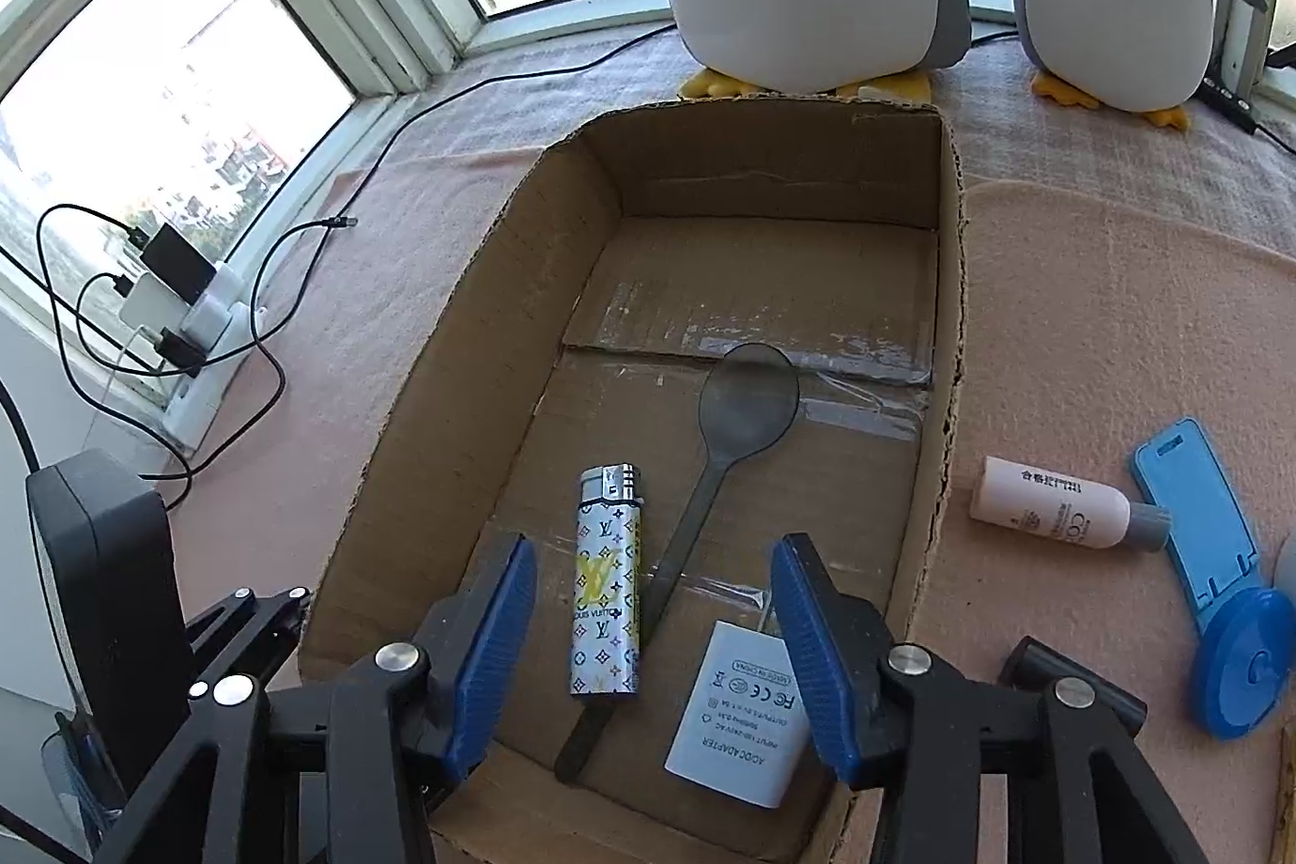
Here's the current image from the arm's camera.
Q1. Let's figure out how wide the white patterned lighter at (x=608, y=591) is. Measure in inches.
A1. 0.8 in.

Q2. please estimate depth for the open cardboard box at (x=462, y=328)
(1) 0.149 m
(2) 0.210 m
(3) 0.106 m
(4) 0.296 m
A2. (2)

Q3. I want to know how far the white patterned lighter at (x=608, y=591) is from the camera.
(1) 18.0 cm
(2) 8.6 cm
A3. (1)

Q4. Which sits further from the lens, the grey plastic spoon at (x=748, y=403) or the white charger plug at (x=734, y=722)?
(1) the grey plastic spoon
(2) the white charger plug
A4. (1)

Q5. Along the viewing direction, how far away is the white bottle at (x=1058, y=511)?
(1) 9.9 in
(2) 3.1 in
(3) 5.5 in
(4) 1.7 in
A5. (3)

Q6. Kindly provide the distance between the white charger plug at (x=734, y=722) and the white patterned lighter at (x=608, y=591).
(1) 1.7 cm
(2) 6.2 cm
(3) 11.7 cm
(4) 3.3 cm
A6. (2)

